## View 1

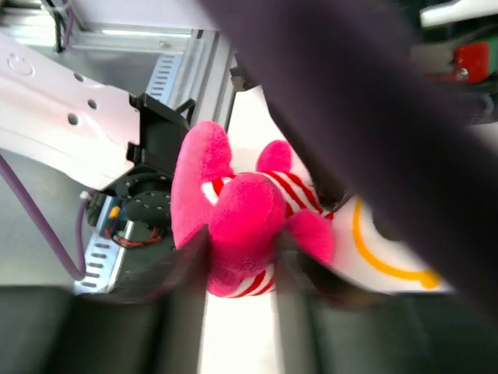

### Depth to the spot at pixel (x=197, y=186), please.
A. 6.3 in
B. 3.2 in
A.

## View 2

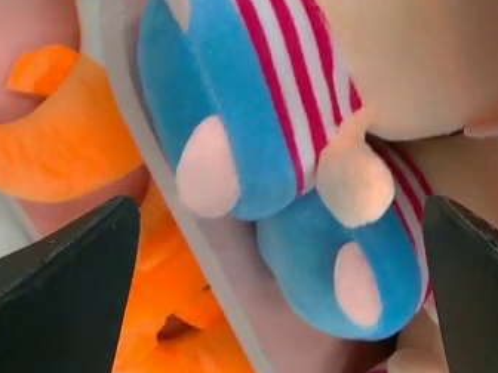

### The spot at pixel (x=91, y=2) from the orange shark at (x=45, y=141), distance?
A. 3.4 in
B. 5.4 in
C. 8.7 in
A.

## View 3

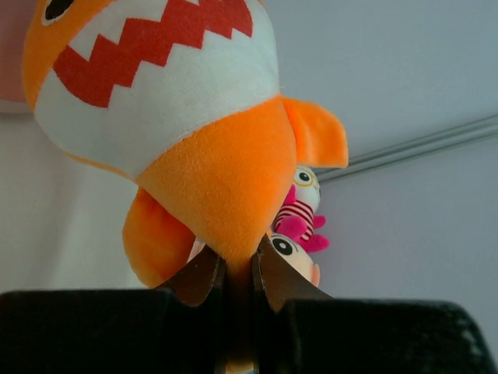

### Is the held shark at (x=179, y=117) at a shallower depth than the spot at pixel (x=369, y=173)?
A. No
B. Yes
B.

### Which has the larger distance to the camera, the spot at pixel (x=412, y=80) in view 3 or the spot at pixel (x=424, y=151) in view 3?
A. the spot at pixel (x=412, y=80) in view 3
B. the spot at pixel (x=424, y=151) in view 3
B.

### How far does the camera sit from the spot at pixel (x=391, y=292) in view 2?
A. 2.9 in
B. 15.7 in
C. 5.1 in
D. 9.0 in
D.

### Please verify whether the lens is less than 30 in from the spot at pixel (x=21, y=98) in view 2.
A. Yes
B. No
A.

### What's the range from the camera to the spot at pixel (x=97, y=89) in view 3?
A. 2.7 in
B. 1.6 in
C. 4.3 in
C.

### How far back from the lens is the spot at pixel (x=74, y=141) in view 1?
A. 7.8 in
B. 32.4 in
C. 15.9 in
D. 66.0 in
A.

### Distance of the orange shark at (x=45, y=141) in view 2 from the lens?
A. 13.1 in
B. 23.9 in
A.

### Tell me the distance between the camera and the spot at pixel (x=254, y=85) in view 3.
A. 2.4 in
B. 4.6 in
B.

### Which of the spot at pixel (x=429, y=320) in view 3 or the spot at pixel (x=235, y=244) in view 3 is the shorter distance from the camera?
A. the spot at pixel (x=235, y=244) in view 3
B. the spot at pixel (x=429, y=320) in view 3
B.

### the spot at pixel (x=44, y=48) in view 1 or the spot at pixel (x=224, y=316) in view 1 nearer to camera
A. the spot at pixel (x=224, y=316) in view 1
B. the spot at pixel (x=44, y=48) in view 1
A.

